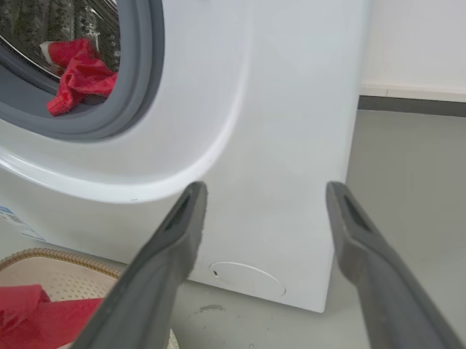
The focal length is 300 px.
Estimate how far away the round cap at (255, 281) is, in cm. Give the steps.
Physical size ≈ 11.5 cm
Opposite edges: (209, 267), (285, 291)
Size in pixels = √((285 − 209)² + (291 − 267)²) = 80 px
Depth = focal length × physical size / size in pixels = 300 × 11.5 / 80 = 43.1 cm
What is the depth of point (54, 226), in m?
0.503
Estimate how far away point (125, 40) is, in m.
0.223
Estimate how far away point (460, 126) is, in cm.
76.5
